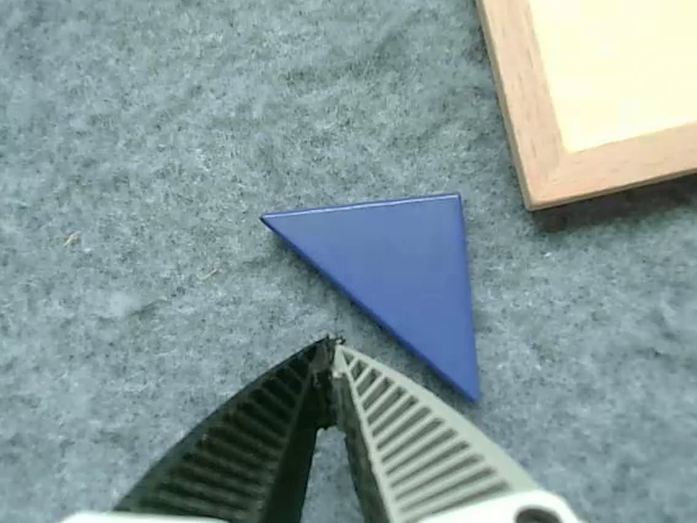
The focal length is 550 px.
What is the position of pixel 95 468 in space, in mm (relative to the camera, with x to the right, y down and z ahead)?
(-65, 53, 142)

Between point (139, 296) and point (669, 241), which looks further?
point (139, 296)

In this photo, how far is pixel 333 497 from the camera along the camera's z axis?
13.1 cm

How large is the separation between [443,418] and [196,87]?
0.10m

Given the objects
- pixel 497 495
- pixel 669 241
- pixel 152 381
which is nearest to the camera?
pixel 497 495

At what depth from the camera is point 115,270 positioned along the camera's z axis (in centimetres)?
14.5

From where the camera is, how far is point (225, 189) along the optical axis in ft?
0.47

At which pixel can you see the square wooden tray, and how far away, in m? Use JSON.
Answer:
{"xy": [509, 112], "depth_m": 0.121}

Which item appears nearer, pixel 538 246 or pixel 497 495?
pixel 497 495

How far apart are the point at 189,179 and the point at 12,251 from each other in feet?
0.17

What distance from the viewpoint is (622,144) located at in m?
0.12

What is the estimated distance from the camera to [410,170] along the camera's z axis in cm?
13.3

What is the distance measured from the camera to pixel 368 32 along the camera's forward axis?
13.8 cm

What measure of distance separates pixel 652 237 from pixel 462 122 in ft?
0.16

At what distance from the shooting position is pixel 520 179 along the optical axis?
0.12 m

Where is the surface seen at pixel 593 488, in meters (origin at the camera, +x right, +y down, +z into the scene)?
(0.053, 0.049, 0.117)

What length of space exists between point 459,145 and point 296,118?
0.04 metres

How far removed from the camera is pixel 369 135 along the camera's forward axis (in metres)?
0.14
